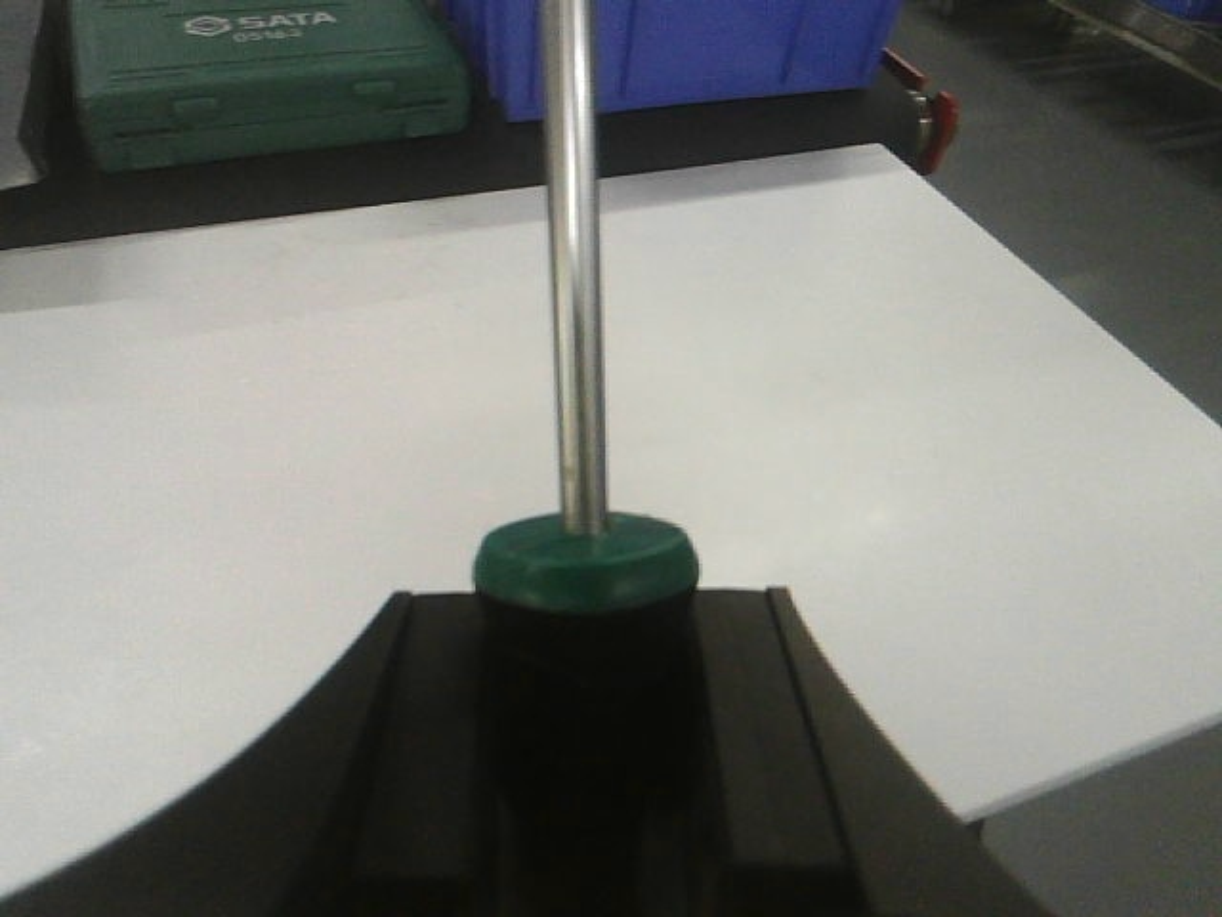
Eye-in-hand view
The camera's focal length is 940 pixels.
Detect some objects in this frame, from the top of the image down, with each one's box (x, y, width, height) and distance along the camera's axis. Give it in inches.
1. green tool case: [71, 0, 399, 170], 31.7 in
2. blue plastic bin: [449, 0, 450, 120], 37.2 in

